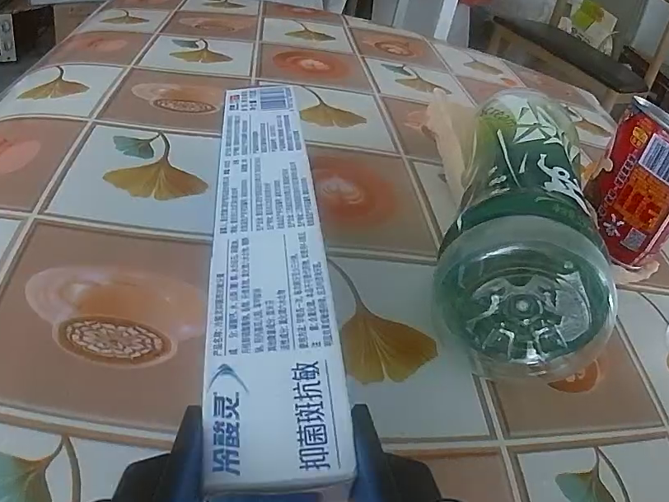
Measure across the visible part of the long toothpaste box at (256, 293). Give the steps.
Real span ≈ 3.4 cm
Opposite edges: (209, 294), (331, 293)
Span in pixels = √((331 - 209)² + (294 - 293)²) = 122 px
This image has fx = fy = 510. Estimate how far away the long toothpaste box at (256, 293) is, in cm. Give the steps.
Depth = focal length · real span / span in pixels = 510 · 3.4 / 122 = 14.2 cm
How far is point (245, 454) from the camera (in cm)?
10.8
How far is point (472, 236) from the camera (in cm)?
16.0
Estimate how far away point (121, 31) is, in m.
0.419
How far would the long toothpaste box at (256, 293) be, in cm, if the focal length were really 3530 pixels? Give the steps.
Depth = focal length · real span / span in pixels = 3530 · 3.4 / 122 = 98.4 cm
